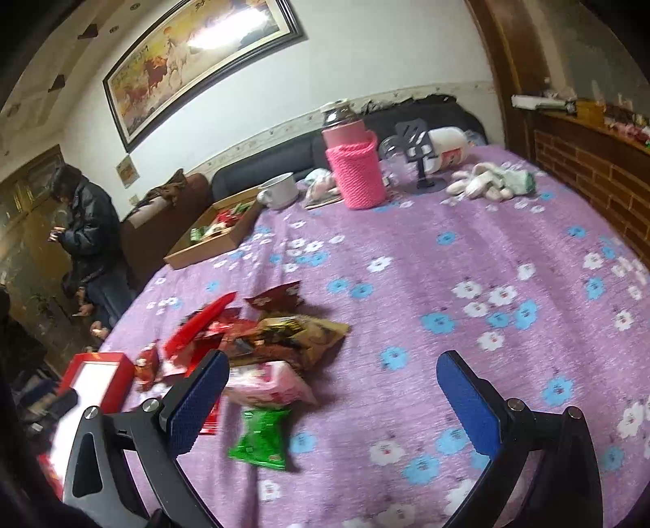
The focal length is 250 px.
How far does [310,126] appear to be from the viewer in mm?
1450

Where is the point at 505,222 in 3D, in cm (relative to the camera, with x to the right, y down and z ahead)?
(20.9, -6.9, 24.3)

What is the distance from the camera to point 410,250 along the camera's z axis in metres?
0.275

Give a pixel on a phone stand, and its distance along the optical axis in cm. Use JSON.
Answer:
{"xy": [419, 158], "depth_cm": 38.0}

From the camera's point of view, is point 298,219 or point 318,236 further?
point 298,219

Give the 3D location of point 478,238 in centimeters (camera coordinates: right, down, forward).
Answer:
(16.7, -4.8, 24.8)

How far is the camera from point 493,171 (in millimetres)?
281

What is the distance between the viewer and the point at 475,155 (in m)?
0.446

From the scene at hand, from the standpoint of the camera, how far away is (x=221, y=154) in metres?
1.611

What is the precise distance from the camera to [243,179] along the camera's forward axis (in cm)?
148.9

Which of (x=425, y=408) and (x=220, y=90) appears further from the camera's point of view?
(x=220, y=90)

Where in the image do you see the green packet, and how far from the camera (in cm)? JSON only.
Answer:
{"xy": [260, 437], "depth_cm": 14.5}

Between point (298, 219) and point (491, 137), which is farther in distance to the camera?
point (491, 137)

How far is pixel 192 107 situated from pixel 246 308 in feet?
6.510

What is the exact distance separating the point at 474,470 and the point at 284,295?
220 mm

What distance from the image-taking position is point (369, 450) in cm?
13.0

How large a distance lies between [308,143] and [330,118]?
1.187 m

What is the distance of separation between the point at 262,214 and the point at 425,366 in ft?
1.612

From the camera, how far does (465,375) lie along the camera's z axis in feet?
0.261
